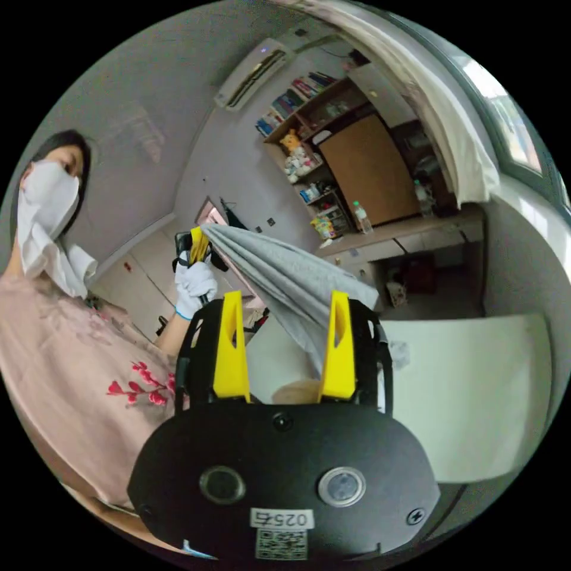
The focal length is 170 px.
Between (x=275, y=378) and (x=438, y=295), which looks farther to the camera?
(x=438, y=295)

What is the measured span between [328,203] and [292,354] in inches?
45.49

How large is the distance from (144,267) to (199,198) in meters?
1.578

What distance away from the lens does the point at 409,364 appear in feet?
1.129

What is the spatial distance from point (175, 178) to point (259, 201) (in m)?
1.467

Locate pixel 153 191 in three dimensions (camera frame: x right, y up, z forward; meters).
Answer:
(-1.819, 1.400, 1.644)

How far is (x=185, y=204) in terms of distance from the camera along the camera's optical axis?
7.459 feet

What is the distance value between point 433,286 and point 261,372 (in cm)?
139.5

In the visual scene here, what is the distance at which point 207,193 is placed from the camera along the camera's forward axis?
1.889 m

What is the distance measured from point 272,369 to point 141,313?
2.933 m

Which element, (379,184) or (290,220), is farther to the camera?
(290,220)

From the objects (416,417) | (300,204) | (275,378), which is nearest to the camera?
(416,417)

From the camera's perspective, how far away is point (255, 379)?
2.083 feet

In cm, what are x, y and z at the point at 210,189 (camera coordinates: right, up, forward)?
(-98.4, 134.5, 182.9)

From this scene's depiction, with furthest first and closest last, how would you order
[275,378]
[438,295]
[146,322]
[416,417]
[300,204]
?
1. [146,322]
2. [300,204]
3. [438,295]
4. [275,378]
5. [416,417]

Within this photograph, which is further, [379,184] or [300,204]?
[300,204]

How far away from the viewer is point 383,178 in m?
0.752

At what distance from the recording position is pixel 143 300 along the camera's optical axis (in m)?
2.311

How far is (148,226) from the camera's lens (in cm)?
234.7

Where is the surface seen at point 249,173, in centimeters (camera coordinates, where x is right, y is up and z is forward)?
(-37.2, 122.1, 145.3)

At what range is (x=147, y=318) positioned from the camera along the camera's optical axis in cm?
233.6

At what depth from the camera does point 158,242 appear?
2.504m

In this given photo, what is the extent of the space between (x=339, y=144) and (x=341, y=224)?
609 millimetres
